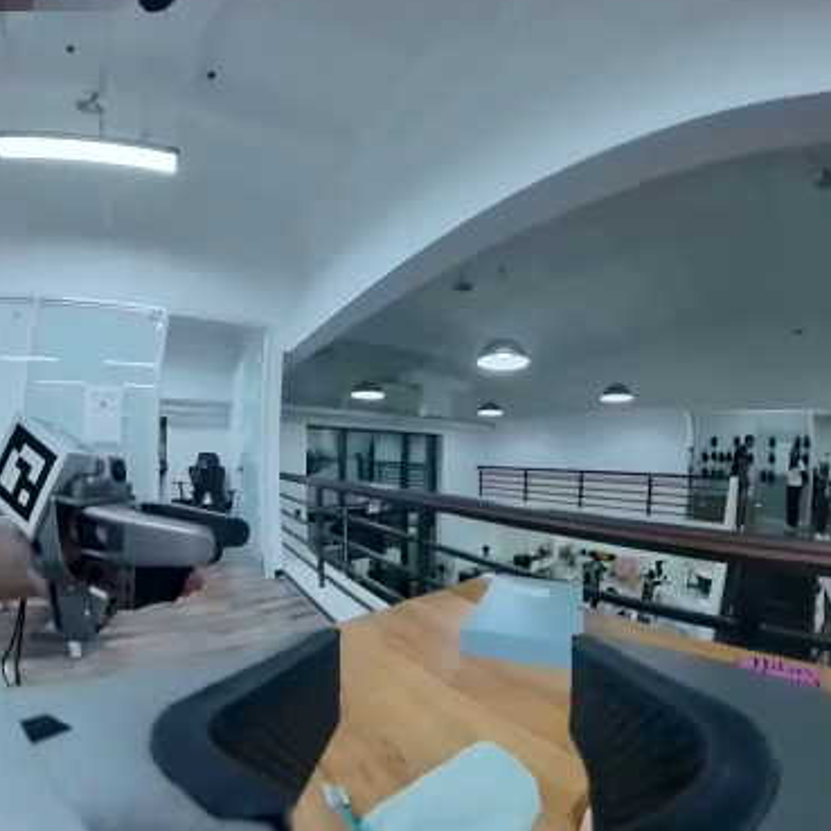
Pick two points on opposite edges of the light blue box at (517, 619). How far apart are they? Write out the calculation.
Physical size ≈ 23.0 cm
Opposite edges: (471, 614), (581, 627)
Apparent size = √((581 - 471)² + (627 - 614)²) = 111 px
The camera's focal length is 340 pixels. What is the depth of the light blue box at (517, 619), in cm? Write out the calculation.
Distance = focal length · physical size / apparent size = 340 · 23.0 / 111 = 70.5 cm
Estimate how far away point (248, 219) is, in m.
2.377
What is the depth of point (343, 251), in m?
2.063
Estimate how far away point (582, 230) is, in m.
2.714
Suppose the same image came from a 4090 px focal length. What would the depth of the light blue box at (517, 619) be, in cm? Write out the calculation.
Distance = focal length · physical size / apparent size = 4090 · 23.0 / 111 = 847.5 cm
